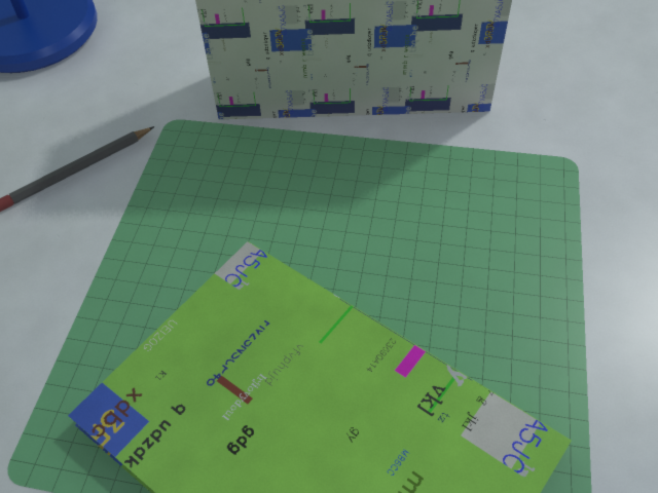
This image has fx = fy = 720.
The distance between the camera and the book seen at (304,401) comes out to 39.5 cm.
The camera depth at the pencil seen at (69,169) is 52.0 cm.
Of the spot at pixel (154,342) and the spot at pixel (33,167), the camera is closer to the spot at pixel (154,342).
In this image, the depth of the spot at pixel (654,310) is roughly 44.3 cm.
